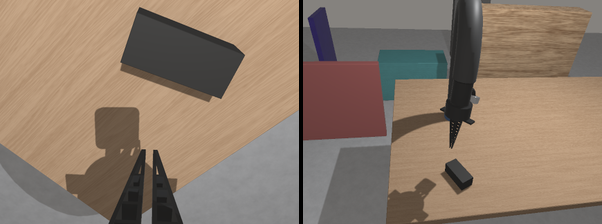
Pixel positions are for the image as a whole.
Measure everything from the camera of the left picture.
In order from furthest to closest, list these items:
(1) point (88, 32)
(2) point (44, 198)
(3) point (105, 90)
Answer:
(2) point (44, 198)
(3) point (105, 90)
(1) point (88, 32)

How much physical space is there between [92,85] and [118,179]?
14.2cm

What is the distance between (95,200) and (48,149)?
10.4 cm

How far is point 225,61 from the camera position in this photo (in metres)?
0.25

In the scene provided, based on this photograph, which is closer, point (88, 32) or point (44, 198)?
point (88, 32)

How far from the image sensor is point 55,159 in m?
0.36

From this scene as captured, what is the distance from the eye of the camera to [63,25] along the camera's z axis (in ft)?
0.92

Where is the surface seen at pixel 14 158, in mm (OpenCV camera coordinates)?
(-707, 243, 1416)

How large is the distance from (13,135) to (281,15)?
0.34m

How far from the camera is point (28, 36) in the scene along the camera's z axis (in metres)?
0.28

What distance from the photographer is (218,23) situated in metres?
0.28

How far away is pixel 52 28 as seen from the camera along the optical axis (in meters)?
0.28

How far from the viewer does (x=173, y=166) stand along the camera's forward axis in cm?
36.2

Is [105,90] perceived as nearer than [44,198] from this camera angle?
Yes

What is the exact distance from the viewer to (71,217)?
63.39 inches

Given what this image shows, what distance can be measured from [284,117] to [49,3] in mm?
291

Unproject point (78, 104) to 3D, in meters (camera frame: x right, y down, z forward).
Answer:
(-0.085, -0.008, 0.322)

